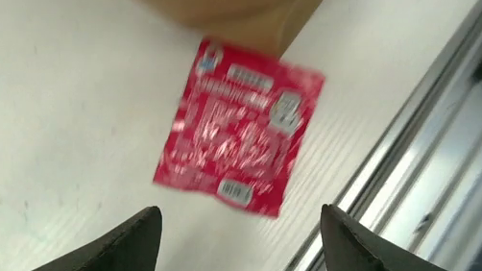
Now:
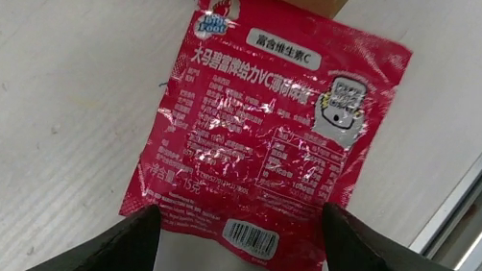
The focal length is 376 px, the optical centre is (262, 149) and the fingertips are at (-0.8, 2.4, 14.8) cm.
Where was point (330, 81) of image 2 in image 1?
[279, 95]
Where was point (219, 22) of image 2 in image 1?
[210, 63]
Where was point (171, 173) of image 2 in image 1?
[184, 156]
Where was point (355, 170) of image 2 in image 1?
[296, 149]
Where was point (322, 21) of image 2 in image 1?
[272, 61]
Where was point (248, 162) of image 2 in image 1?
[231, 146]
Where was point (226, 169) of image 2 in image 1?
[218, 151]
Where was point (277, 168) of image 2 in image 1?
[249, 149]
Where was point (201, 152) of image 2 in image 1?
[202, 142]
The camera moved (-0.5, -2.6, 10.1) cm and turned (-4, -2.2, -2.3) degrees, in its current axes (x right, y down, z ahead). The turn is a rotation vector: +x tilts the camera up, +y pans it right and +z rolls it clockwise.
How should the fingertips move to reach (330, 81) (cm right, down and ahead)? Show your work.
Same point in image 1: (279, 95)
Lens distortion: small
Corrected for the turn = (279, 95) rotated by (4, 2.2, 2.3) degrees = (297, 69)
Parallax in x = 297 - 330 = -33 px
Pixels from centre = 297 - 262 = 35 px
Depth = (focal length × move right - pixels from centre × move ahead) / parallax = (376 × (-0.5) - 35 × 10.1) / (-33) = (-188 - 353.5) / (-33) = -541.5 / (-33) = 16.4 cm
Right of the camera = (x - centre x) × depth / focal length = (330 - 262) × 16.4 / 376 = 3.0 cm
Down from the camera = (y - centre y) × depth / focal length = (81 - 149) × 16.4 / 376 = -3.0 cm
From the fingertips = (right, down, depth) - fingertips = (3.0, -3.0, 16.4) - (-0.8, 2.4, 14.8) = (3.8, -5.4, 1.6) cm
Would the fingertips close on that exact spot? no
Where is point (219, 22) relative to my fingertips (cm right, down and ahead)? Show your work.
Same point in image 1: (210, 63)
Lens distortion: small
Corrected for the turn = (210, 63) rotated by (4, 2.2, 2.3) degrees = (228, 34)
Parallax in y = 34 - 22 = 12 px
Pixels from centre = 34 - 149 = -115 px
Depth = (focal length × move down - pixels from centre × move ahead) / parallax = (376 × (-2.6) - (-115) × 10.1) / 12 = (-977.6 - (-1161.5)) / 12 = 183.9 / 12 = 15.3 cm
Right of the camera = (x - centre x) × depth / focal length = (219 - 262) × 15.3 / 376 = -1.7 cm
Down from the camera = (y - centre y) × depth / focal length = (22 - 149) × 15.3 / 376 = -5.2 cm
From the fingertips = (right, down, depth) - fingertips = (-1.7, -5.2, 15.3) - (-0.8, 2.4, 14.8) = (-0.9, -7.6, 0.5) cm
Would the fingertips close on that exact spot? no
